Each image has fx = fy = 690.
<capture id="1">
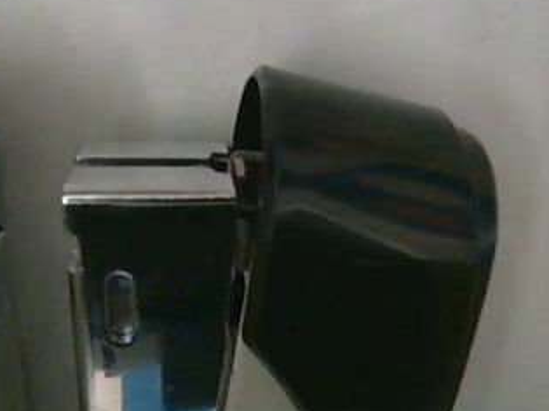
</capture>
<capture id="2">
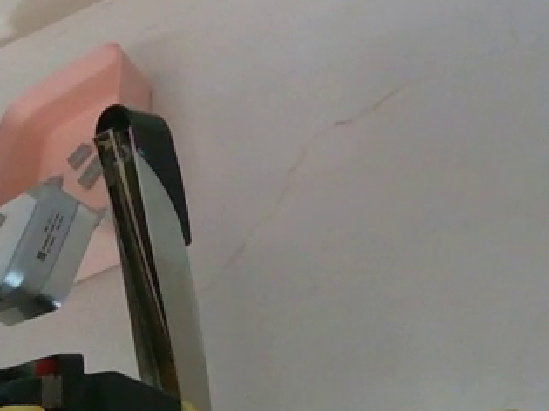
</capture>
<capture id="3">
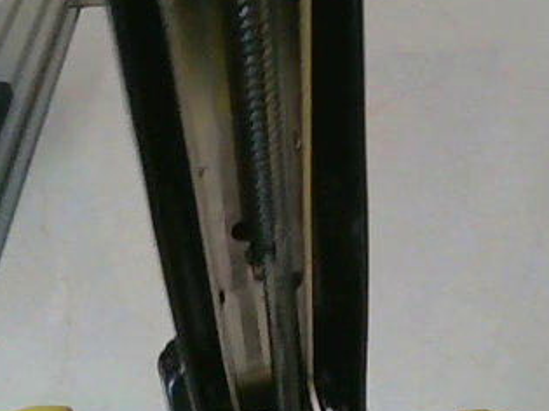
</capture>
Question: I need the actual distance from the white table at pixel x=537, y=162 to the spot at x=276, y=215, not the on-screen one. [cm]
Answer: Around 44.9 centimetres.

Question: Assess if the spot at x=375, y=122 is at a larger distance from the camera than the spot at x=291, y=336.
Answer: Yes.

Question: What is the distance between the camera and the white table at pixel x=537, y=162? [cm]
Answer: Around 48.5 centimetres.

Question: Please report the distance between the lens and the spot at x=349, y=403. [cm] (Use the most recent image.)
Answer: Around 9.2 centimetres.

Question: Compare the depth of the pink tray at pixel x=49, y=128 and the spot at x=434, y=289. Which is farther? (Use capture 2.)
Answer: The pink tray at pixel x=49, y=128.

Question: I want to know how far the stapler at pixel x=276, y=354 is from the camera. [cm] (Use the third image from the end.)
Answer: Around 6.5 centimetres.

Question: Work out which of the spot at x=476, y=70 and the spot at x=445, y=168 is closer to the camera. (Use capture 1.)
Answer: The spot at x=445, y=168.

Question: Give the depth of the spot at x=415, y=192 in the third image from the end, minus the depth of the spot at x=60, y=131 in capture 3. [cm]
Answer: -47.0 centimetres.

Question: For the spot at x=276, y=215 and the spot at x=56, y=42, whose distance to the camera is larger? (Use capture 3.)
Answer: The spot at x=56, y=42.

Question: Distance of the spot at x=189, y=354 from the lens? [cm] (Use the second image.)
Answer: Around 27.2 centimetres.

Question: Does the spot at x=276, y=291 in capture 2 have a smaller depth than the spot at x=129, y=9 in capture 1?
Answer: No.

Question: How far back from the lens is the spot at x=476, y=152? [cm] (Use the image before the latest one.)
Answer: Around 35.2 centimetres.

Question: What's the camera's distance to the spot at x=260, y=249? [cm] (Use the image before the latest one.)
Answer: Around 39.7 centimetres.

